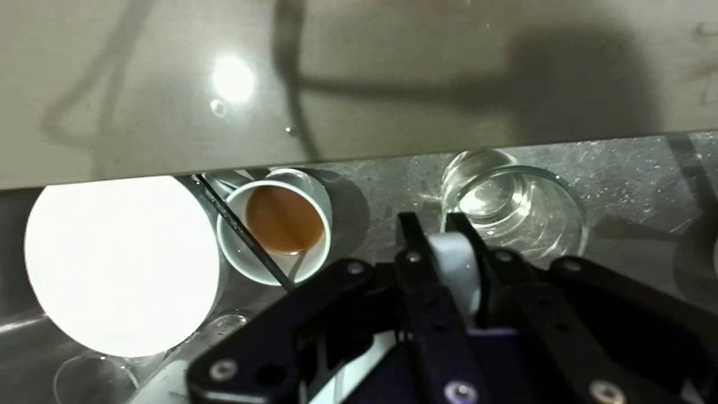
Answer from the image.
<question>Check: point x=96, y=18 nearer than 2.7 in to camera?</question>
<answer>nope</answer>
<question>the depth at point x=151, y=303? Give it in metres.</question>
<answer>It's about 0.334 m away.</answer>
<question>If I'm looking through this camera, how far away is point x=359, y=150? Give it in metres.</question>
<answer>The camera is 0.175 m from point x=359, y=150.</answer>
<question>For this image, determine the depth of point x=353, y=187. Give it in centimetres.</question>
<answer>Looks like 37.4 cm.</answer>
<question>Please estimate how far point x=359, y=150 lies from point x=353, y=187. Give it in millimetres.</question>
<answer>About 200 mm, straight-line.</answer>
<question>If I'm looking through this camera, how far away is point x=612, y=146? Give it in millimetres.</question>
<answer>About 344 mm from the camera.</answer>
